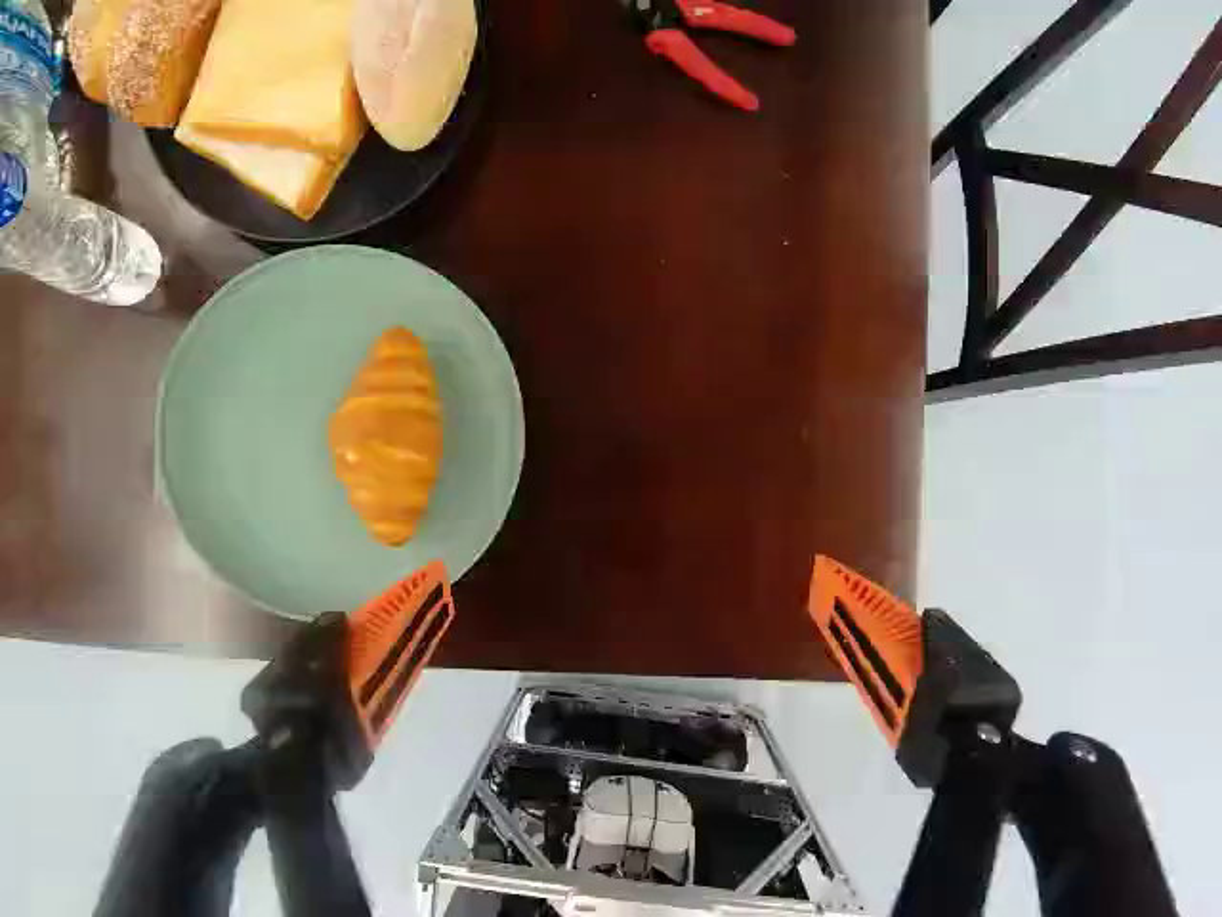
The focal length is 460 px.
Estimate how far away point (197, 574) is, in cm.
32.6
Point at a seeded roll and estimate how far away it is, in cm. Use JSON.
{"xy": [144, 60], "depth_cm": 25.8}
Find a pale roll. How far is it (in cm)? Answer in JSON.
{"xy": [411, 67], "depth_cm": 26.7}
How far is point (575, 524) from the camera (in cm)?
32.3
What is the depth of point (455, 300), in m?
0.303
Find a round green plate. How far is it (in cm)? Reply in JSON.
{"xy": [237, 430], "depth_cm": 31.1}
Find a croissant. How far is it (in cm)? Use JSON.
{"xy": [388, 434], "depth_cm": 27.8}
